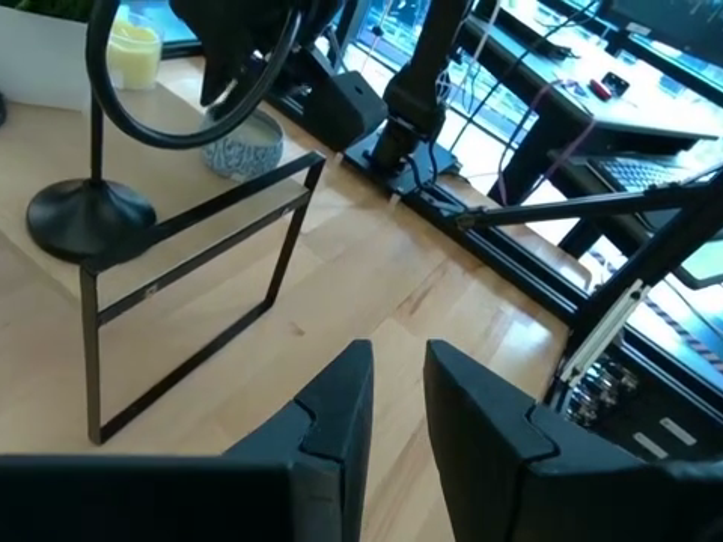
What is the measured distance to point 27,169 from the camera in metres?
0.29

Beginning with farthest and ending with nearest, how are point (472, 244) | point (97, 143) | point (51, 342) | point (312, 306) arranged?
1. point (472, 244)
2. point (312, 306)
3. point (51, 342)
4. point (97, 143)

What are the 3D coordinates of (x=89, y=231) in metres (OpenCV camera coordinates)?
(-0.149, -0.022, 0.262)

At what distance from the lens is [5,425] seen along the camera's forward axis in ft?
1.06

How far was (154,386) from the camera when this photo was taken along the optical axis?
0.38 metres

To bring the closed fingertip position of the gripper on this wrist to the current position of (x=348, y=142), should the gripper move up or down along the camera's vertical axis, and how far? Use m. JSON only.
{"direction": "up", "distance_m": 0.101}

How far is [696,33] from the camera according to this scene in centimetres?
96.7

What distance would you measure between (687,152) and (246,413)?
1287 mm

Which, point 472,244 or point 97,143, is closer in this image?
point 97,143

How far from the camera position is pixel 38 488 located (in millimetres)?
34

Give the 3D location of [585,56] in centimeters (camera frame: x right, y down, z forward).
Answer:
(52.7, -50.7, 115.9)

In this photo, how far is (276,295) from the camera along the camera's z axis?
0.48 metres

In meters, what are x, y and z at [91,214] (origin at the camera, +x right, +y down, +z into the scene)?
(-0.149, -0.031, 0.264)

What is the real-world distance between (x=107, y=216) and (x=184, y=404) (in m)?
0.18

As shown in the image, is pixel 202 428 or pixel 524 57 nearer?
pixel 202 428

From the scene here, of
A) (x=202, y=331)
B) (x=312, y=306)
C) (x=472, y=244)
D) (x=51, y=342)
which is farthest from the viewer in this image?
(x=472, y=244)

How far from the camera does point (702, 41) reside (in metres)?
1.00

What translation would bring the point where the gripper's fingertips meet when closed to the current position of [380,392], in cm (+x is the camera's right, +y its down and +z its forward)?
(1.0, 9.6, 35.8)

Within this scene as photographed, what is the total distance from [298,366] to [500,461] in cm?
40.1

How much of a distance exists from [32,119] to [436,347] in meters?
0.35

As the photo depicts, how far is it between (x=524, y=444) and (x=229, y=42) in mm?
254

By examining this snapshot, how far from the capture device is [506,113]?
103.0cm

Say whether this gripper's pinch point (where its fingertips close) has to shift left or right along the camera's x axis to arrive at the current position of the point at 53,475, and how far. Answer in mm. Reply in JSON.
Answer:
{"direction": "left", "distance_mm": 30}

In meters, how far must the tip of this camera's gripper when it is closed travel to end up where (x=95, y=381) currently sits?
0.24

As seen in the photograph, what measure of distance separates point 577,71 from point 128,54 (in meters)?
0.98

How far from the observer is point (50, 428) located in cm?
33.4
